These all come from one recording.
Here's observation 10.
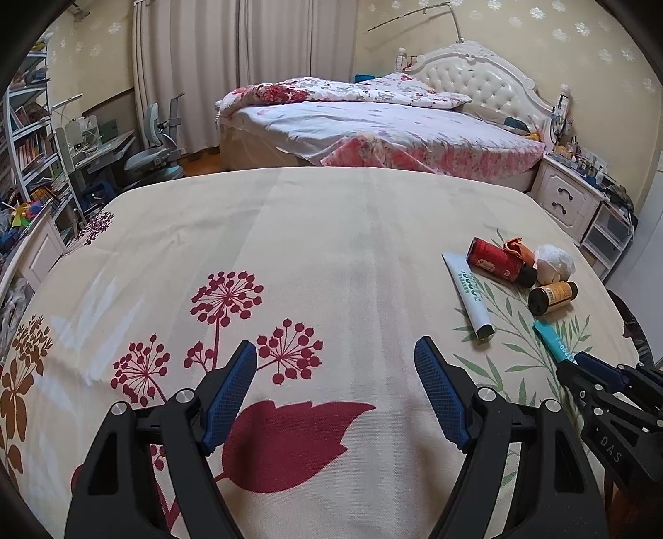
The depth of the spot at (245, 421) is 11.4cm.
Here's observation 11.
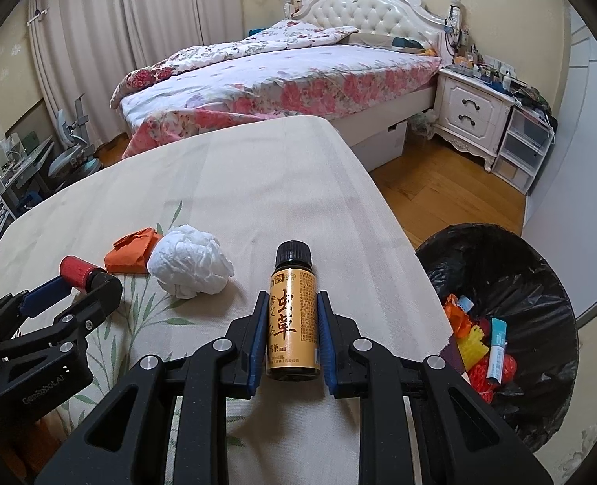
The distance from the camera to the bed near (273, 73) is 58.5cm.
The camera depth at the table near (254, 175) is 20.9cm.
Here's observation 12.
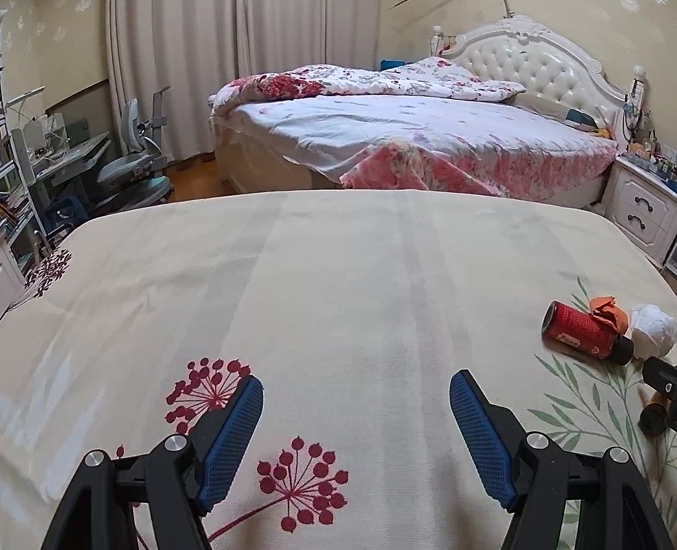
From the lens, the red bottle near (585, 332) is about 14.7cm away.
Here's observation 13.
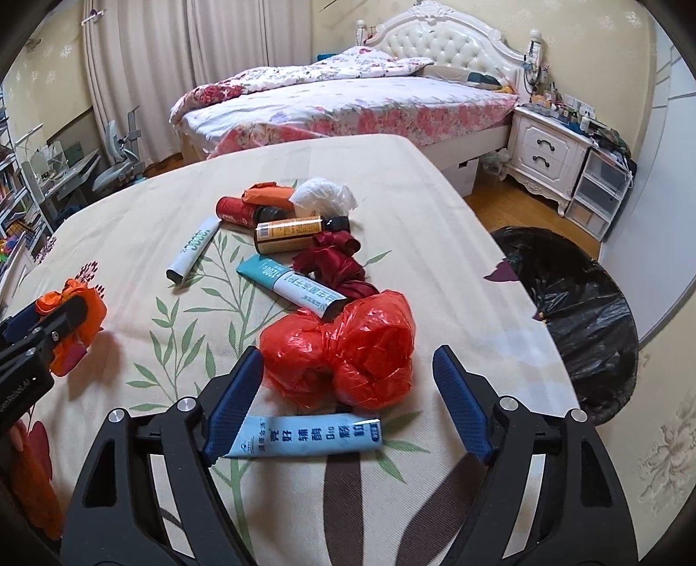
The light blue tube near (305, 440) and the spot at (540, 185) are 188.1cm apart.
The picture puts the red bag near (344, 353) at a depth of 11.0cm.
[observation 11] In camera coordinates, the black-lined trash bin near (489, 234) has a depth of 23.2cm.
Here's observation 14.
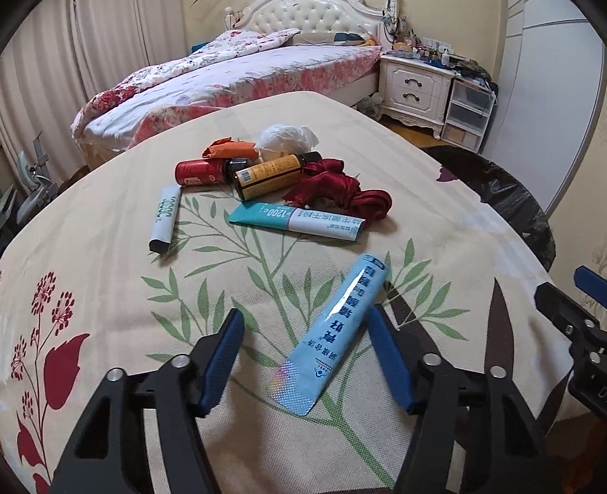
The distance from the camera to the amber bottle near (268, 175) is 17.3cm.
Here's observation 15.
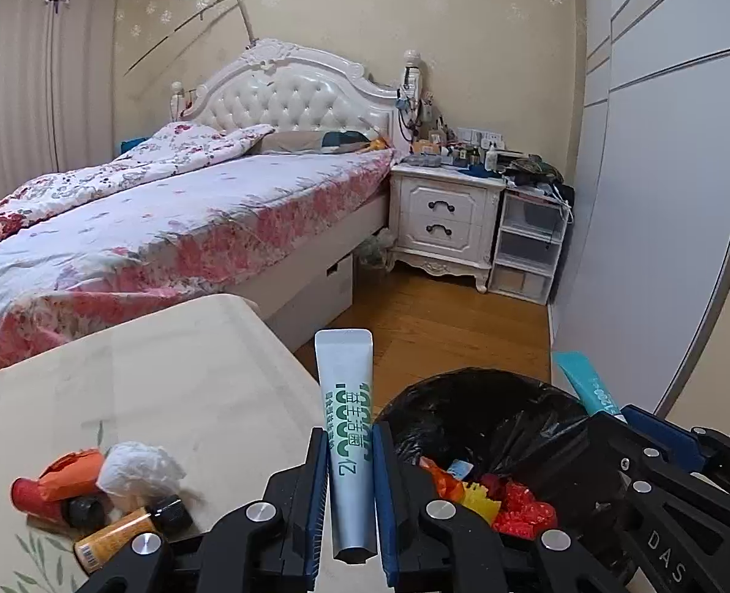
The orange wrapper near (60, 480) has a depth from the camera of 13.9cm.
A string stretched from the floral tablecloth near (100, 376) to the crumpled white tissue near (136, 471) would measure 15.9cm.
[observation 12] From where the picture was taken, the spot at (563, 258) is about 23.6cm away.
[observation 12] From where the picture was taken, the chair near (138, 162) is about 159.2cm away.
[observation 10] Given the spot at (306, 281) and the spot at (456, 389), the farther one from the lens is the spot at (306, 281).
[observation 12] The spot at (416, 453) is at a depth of 12.2cm.
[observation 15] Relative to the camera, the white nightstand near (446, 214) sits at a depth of 172.2cm.
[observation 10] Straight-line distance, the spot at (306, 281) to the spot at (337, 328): 4.7cm.
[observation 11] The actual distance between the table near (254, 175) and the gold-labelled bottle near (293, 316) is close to 14.7cm.
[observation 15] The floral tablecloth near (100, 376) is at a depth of 26.2cm.
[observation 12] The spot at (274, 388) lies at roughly 15.3cm from the camera.
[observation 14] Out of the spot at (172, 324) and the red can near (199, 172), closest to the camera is the spot at (172, 324).
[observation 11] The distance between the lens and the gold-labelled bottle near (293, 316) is 10.0cm.
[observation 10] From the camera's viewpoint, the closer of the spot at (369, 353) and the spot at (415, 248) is the spot at (369, 353).
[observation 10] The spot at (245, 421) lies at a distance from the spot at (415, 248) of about 19.1cm.
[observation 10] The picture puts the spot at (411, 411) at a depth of 12.2cm.
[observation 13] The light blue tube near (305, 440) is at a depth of 10.4cm.
